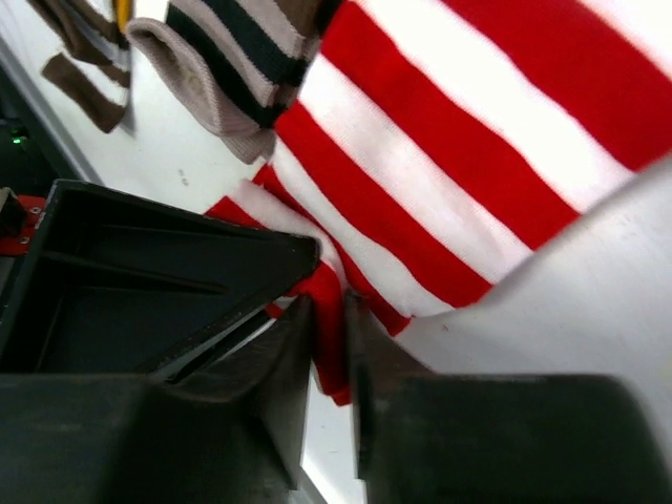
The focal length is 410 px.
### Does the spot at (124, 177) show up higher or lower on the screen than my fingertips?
higher

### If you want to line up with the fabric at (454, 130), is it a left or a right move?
right

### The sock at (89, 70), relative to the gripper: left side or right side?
left

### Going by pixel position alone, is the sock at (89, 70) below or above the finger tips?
above

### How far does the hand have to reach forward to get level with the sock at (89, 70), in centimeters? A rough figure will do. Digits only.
14

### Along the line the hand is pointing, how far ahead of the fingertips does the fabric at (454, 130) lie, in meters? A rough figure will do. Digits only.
0.01

